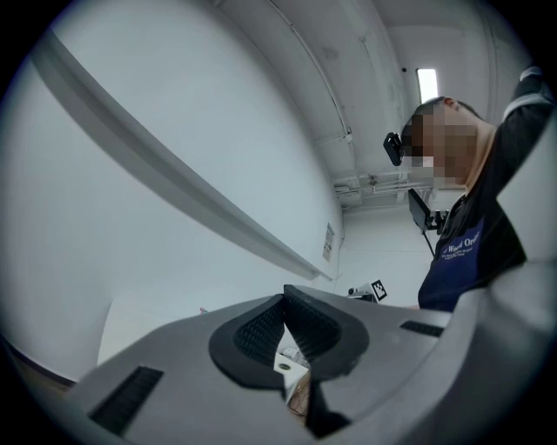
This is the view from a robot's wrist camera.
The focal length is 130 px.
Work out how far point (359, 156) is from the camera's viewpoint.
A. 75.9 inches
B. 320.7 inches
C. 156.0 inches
A.
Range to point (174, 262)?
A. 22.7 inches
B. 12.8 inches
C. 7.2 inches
A.
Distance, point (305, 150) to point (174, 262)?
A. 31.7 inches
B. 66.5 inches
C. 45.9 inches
B.
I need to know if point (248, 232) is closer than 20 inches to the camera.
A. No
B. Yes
A.
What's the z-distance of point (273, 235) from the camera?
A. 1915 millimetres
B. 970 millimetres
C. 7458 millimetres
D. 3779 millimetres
B.
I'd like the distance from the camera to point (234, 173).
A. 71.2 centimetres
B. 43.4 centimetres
A.
